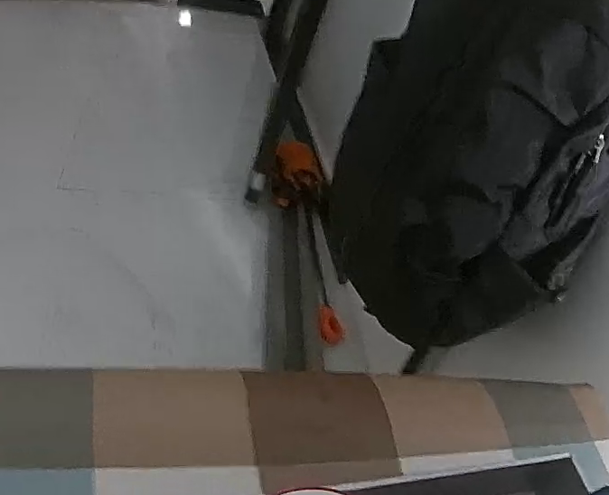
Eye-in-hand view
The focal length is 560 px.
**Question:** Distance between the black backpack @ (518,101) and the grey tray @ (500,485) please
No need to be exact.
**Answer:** 0.27 m

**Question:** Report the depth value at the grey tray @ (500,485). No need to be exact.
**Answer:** 0.17 m

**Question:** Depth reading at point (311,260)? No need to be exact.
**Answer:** 0.97 m

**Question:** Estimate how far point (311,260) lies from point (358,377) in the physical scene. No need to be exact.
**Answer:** 0.72 m

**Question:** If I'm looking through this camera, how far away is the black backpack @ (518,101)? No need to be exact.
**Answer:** 0.35 m

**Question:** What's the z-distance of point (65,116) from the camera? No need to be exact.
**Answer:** 1.21 m

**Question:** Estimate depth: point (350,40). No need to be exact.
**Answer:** 1.11 m

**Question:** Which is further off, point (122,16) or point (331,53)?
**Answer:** point (122,16)

